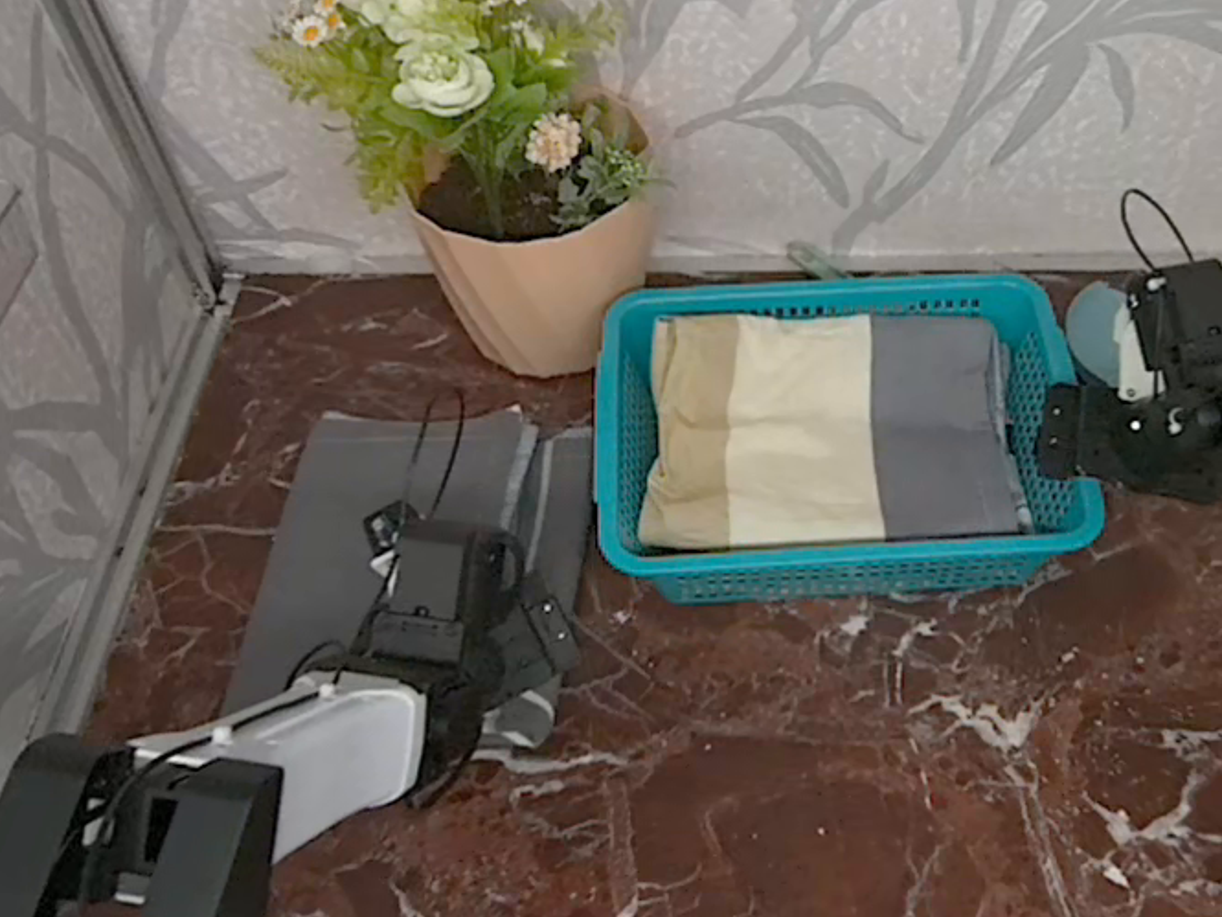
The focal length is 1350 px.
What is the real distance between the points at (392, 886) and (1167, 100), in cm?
85.4
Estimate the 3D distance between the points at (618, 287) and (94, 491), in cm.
46.2
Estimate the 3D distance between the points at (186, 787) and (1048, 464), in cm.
61.8
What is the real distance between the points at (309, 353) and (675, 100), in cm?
38.6
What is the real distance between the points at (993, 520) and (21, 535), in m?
0.718
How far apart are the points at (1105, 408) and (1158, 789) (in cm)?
26.2
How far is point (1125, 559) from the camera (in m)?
1.045
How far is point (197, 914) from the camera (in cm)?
45.9
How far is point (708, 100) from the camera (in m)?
1.143
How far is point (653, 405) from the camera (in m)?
1.016
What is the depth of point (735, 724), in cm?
95.6
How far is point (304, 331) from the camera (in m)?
1.194
